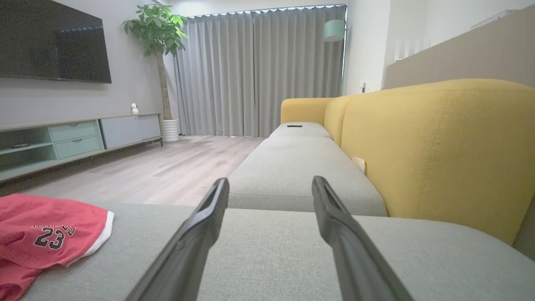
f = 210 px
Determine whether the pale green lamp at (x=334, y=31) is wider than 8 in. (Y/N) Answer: Y.
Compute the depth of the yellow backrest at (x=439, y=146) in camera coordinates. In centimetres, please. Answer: 49.0 cm.
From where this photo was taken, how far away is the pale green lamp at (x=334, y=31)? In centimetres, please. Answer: Close to 279.4 cm.
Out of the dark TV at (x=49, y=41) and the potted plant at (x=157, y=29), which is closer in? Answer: The dark TV.
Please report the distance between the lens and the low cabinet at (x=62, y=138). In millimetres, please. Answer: Looks like 1731 mm.
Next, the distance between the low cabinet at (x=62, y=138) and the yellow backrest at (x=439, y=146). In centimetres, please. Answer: They're about 253.9 cm apart.
